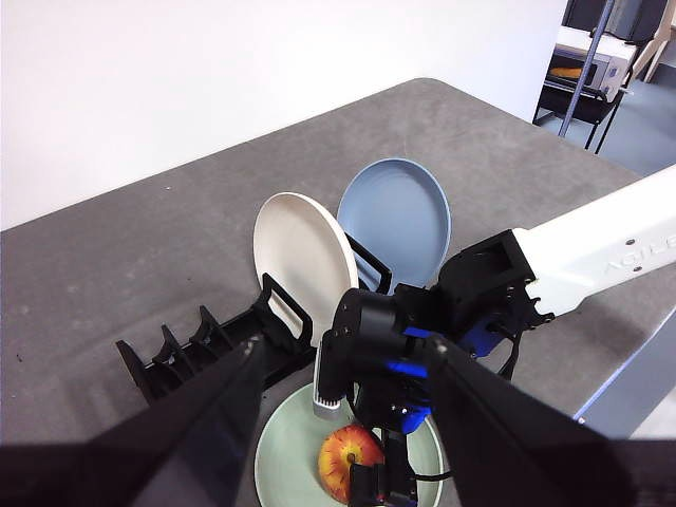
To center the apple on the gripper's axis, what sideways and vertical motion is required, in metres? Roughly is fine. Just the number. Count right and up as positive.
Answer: [0.00, -0.27]
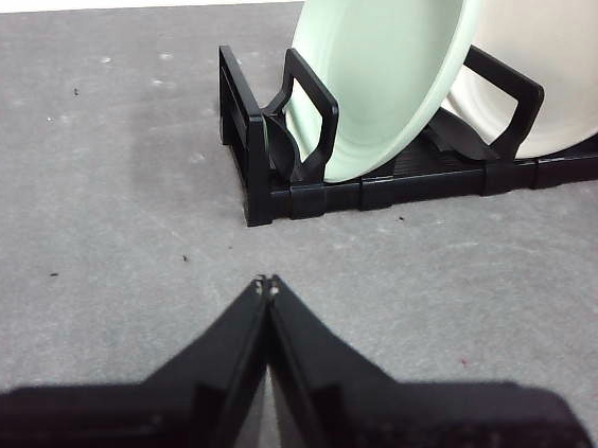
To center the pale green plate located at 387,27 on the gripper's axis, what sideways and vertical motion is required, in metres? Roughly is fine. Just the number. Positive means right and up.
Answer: [0.08, 0.06]
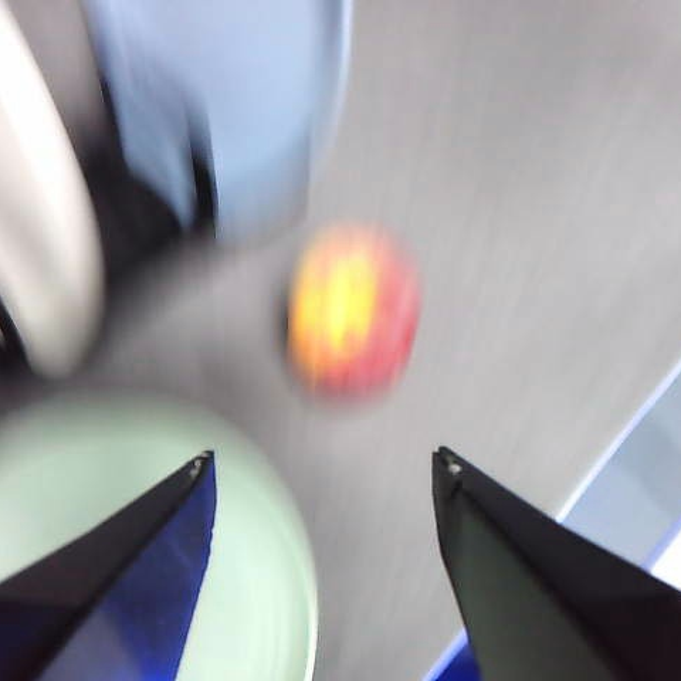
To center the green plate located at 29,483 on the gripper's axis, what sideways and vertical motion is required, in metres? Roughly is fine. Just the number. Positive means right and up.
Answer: [-0.15, -0.12]
